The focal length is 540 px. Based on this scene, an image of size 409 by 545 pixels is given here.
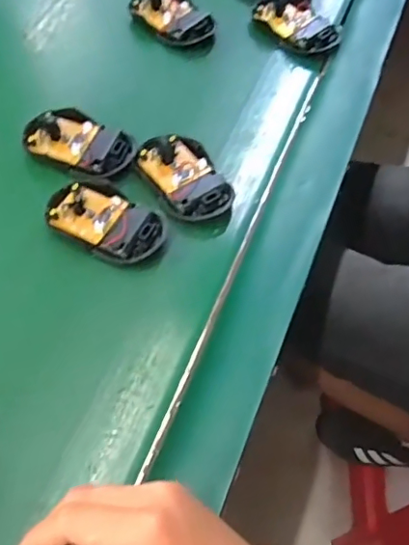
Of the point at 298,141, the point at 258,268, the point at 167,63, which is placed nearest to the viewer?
the point at 258,268

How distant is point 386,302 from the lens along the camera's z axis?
570mm

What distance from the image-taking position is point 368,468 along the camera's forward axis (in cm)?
88.3

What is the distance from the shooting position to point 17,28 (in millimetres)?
601

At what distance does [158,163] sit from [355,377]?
0.33 m

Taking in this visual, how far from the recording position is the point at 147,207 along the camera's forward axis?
0.44 metres

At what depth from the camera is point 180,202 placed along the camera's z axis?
439mm

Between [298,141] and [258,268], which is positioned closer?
[258,268]

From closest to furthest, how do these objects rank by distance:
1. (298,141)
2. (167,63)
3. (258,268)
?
(258,268), (298,141), (167,63)

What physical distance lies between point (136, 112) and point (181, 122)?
0.05m

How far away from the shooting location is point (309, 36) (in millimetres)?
569

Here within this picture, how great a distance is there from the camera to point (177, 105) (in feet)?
1.99

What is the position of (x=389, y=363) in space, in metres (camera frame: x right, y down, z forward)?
(0.198, 0.099, 0.575)

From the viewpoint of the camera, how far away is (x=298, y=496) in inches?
39.22

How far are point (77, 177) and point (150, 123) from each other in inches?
7.01

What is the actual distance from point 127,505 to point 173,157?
295 millimetres

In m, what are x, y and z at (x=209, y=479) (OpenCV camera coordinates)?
(0.003, 0.131, 0.329)

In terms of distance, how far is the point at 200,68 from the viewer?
597 millimetres

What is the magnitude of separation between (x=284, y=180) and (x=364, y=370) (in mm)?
243

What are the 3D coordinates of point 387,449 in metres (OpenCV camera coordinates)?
(0.292, 0.284, 0.840)

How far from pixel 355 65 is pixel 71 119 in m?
0.28

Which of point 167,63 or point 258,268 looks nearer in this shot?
point 258,268
